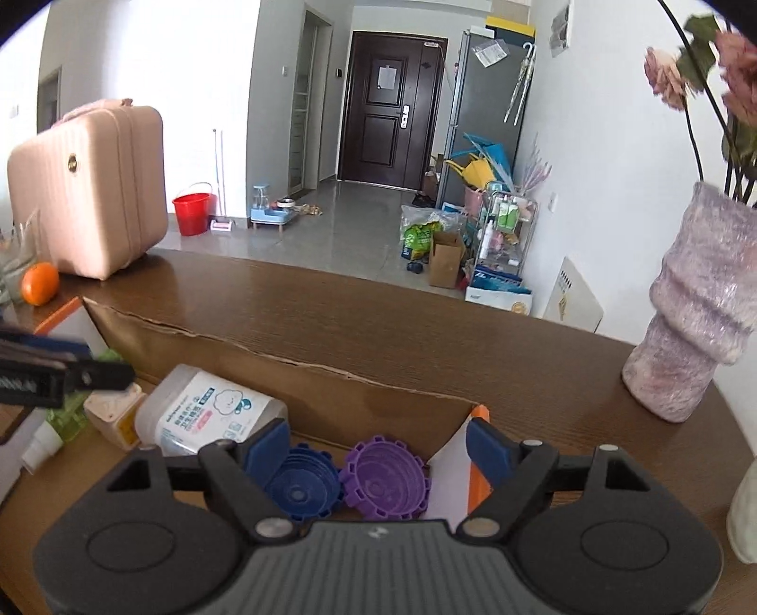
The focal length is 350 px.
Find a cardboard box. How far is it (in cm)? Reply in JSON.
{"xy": [448, 248], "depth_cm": 195.1}
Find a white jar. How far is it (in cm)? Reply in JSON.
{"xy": [195, 408], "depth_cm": 18.3}
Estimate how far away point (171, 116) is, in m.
2.006
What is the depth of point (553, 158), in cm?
139.7
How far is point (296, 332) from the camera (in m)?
0.330
